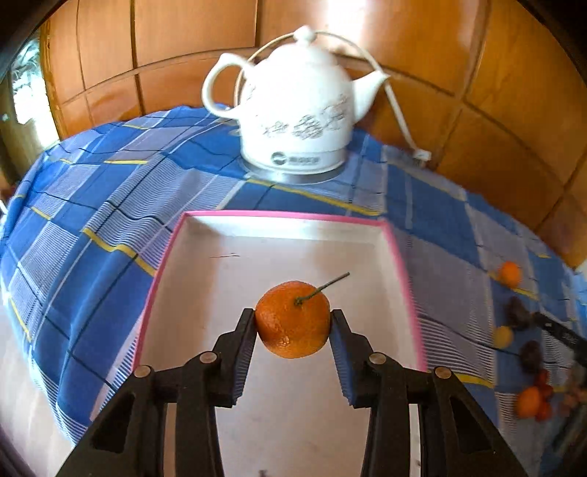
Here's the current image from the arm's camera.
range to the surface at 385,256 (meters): 0.190
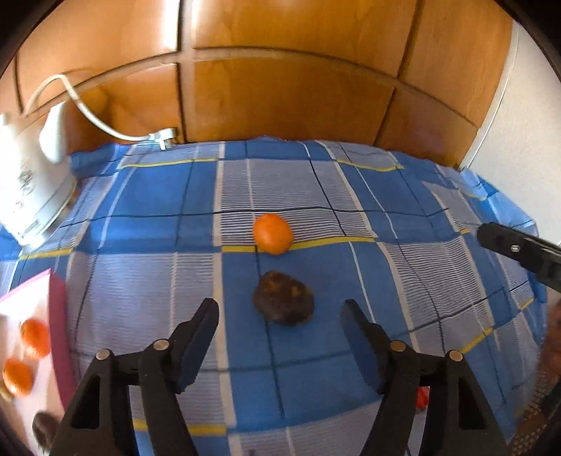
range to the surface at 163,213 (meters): 0.212
